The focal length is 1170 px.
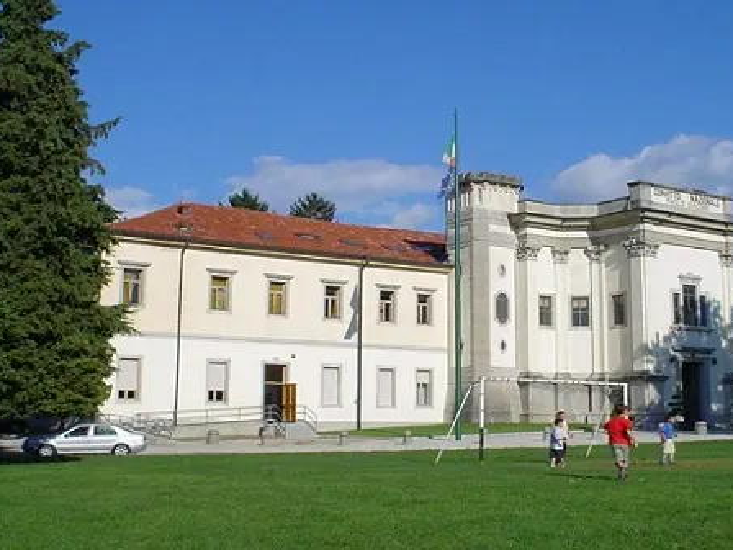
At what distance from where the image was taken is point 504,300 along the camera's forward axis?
2106 inches

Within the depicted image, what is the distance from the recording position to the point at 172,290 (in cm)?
4829

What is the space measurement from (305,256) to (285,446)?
11.9 m

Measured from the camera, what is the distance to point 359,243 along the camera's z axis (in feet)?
179

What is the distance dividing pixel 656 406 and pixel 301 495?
3659 centimetres

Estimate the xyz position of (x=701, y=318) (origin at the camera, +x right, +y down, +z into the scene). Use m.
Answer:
(15.85, 2.06, 54.46)

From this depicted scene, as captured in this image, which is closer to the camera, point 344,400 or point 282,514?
point 282,514

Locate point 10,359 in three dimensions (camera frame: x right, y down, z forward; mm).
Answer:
(-9243, 2197, 31369)

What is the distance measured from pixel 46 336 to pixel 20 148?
17.3ft

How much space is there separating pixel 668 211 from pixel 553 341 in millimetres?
8056

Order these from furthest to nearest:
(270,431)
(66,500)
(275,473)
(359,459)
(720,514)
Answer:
(270,431) → (359,459) → (275,473) → (66,500) → (720,514)

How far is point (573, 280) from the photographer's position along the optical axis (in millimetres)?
55164

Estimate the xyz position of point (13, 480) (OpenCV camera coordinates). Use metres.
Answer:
(-6.88, 4.03, 23.57)

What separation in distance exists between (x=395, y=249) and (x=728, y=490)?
38.2 meters

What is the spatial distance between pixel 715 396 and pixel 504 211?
43.4 feet

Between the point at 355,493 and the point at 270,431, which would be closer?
the point at 355,493

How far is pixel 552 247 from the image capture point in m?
55.0

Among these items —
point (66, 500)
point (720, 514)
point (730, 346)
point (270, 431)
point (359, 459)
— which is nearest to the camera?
point (720, 514)

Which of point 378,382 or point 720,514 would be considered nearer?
point 720,514

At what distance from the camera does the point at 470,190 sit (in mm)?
53633

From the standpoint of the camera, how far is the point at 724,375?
5443 centimetres

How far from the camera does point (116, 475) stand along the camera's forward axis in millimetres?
25068

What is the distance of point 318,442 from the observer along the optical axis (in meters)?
43.0
